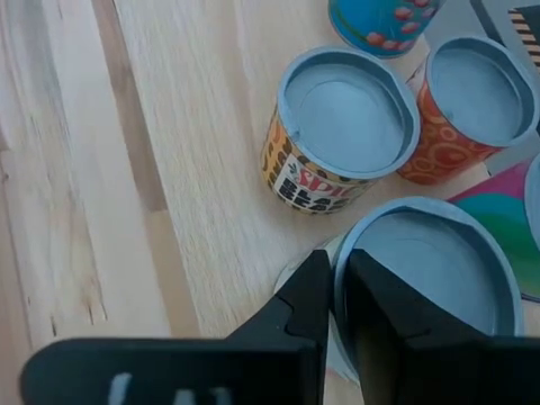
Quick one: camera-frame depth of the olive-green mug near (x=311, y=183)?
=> The camera can't see the olive-green mug from here.
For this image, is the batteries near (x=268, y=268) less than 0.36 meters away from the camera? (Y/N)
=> I don't see any batteries in this image.
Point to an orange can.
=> (x=471, y=107)
